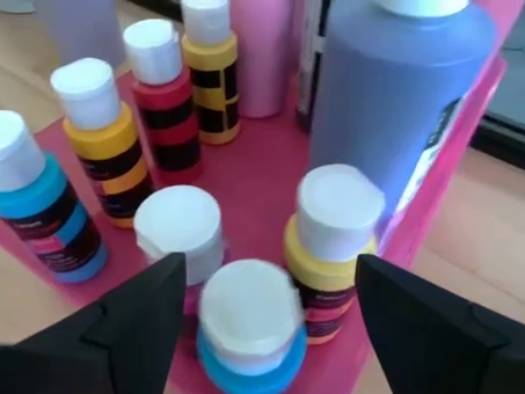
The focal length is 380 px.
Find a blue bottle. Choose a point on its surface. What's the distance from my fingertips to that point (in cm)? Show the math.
Where the fingertips would meet: pixel (275, 269), depth ≈ 10.9 cm
Blue bottle: pixel (409, 46), depth ≈ 10.4 cm
Ahead = object depth − fingertip depth = 10.4 − 10.9 = -0.5 cm
Right of the fingertips ≈ 3.7 cm
Down from the fingertips ≈ -6.3 cm
Straight-line distance = √(ahead² + right² + down²) = √((-0.5)² + 3.7² + (-6.3)²) = 7.3 cm
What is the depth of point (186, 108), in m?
0.214
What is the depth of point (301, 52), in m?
0.244
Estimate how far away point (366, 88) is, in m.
0.116
